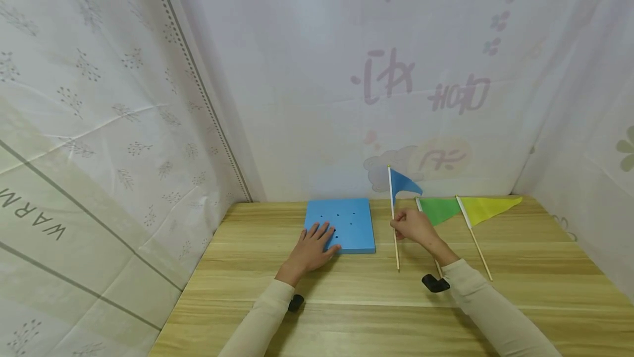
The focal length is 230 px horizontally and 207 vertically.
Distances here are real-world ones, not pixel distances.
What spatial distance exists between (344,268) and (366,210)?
209 millimetres

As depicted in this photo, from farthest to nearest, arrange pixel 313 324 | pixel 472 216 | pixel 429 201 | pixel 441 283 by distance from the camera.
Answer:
pixel 429 201 > pixel 472 216 > pixel 313 324 > pixel 441 283

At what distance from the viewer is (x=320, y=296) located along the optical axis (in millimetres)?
549

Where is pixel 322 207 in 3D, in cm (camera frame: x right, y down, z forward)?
(-0.3, 10.5, 74.2)

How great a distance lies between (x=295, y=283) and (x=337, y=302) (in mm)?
125

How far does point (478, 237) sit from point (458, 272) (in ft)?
0.87

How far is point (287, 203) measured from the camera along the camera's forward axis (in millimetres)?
808

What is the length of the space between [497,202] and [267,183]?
0.72 meters

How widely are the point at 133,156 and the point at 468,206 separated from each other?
891 millimetres

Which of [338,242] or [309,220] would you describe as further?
[309,220]

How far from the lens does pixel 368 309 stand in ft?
1.69

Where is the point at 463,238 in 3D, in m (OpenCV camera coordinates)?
(0.383, 0.183, 0.635)

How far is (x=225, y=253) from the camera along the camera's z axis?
2.187 ft

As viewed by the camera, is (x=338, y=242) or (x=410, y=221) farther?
(x=338, y=242)

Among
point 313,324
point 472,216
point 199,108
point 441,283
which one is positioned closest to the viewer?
point 441,283

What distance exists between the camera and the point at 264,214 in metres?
0.78

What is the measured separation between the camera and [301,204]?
2.603 ft

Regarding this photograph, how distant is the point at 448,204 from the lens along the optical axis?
0.74 meters

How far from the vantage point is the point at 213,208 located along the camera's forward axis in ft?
2.32

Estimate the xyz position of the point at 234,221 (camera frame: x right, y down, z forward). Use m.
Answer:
(-0.299, 0.159, 0.773)

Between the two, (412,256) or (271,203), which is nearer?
(412,256)

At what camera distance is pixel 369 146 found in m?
0.63

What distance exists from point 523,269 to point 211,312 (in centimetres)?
73.8
